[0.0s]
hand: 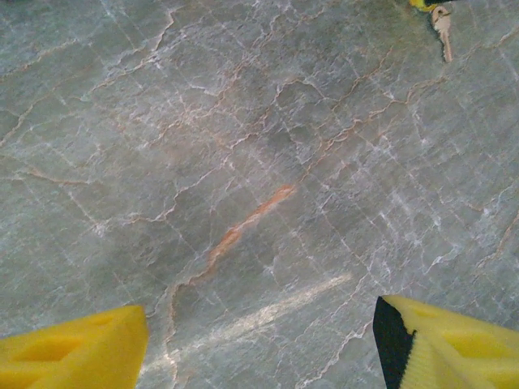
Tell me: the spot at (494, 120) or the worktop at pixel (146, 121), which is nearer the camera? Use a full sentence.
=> When the spot at (494, 120) and the worktop at pixel (146, 121) are compared by distance to the camera, the closer is the worktop at pixel (146, 121).
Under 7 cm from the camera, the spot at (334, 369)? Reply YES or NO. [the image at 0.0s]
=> NO
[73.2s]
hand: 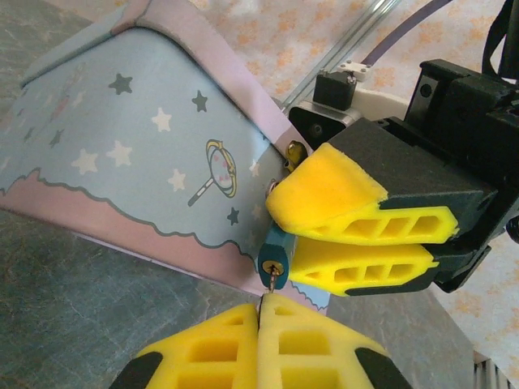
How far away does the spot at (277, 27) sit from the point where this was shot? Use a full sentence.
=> The z-distance from the camera to the spot at (277, 27) is 64.6 cm.
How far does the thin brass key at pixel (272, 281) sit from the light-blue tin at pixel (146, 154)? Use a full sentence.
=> The distance of the light-blue tin at pixel (146, 154) from the thin brass key at pixel (272, 281) is about 5.7 cm.
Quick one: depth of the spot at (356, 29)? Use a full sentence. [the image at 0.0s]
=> By my estimate, the spot at (356, 29) is 16.5 cm from the camera.
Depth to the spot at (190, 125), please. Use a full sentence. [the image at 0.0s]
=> By my estimate, the spot at (190, 125) is 14.5 cm from the camera.
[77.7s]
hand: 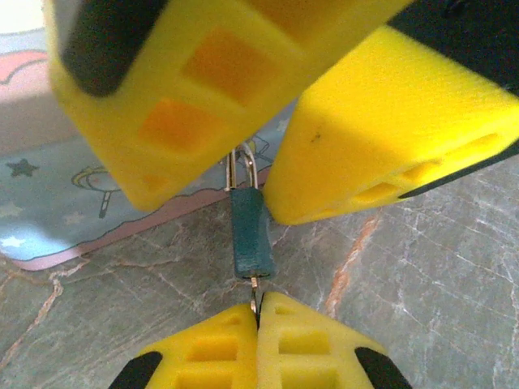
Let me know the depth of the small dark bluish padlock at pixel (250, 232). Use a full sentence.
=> The small dark bluish padlock at pixel (250, 232) is at a depth of 9.2 cm.
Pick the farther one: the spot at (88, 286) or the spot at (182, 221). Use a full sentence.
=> Between the spot at (88, 286) and the spot at (182, 221), the greater distance from the camera belongs to the spot at (182, 221).
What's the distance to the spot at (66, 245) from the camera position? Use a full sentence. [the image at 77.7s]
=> The distance between the lens and the spot at (66, 245) is 11.4 cm.
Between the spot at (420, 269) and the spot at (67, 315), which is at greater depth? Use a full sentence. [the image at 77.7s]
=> Of the pair the spot at (420, 269) and the spot at (67, 315), the one farther out is the spot at (420, 269).
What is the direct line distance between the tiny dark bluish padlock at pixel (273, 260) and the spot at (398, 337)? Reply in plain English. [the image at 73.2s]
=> Straight-line distance, the tiny dark bluish padlock at pixel (273, 260) to the spot at (398, 337): 41.9 cm.
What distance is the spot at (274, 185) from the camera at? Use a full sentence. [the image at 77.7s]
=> The depth of the spot at (274, 185) is 9.4 cm.
